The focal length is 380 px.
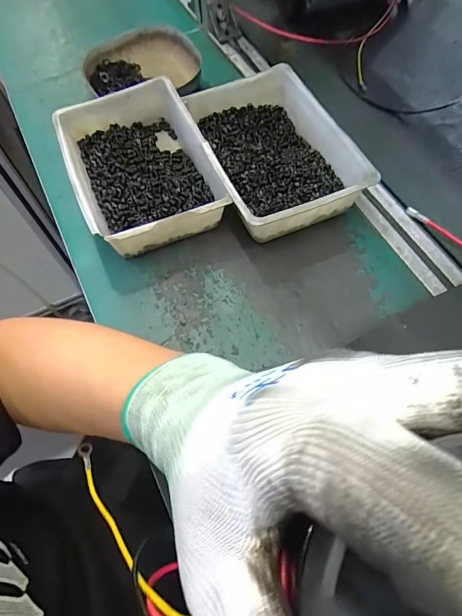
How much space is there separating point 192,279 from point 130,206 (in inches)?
3.99

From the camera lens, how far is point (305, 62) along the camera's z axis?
51.7 cm

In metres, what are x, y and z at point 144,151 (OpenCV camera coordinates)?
(-0.102, -0.184, 0.448)

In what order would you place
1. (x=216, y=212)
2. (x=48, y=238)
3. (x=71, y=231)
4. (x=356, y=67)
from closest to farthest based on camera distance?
(x=216, y=212) < (x=71, y=231) < (x=356, y=67) < (x=48, y=238)

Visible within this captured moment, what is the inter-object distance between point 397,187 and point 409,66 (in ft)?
0.627

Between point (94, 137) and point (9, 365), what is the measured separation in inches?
12.17

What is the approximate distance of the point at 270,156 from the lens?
1.402 ft

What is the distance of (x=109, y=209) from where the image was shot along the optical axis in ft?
1.311

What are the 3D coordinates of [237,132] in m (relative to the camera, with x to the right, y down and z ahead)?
(0.008, -0.200, 0.434)

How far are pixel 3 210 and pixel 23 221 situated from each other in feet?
0.139

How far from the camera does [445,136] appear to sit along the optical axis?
1.487 feet

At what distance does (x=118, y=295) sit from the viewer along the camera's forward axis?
388 mm

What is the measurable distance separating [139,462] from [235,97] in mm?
411

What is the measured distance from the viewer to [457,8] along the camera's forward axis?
1.821 ft

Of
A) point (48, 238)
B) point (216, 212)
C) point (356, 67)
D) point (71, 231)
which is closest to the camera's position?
point (216, 212)

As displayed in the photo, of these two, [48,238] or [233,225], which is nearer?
[233,225]

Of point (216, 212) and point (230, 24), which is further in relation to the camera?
point (230, 24)

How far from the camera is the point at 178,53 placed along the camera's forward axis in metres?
0.513

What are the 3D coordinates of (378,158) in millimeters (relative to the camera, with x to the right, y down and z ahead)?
(182, -185, 470)

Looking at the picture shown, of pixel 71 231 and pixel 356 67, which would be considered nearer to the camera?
pixel 71 231

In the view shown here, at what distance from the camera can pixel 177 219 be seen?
362mm

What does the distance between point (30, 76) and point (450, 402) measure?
662 millimetres

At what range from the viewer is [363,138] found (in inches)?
19.04
